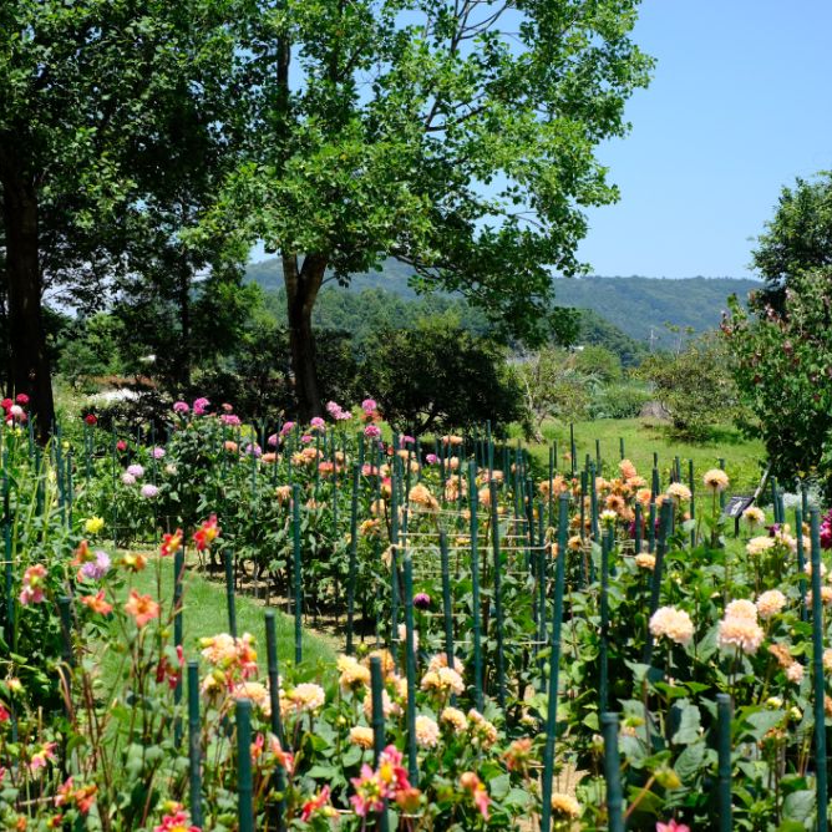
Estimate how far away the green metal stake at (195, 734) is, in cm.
211.3
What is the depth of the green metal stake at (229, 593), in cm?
290.2
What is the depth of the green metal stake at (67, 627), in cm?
240.0
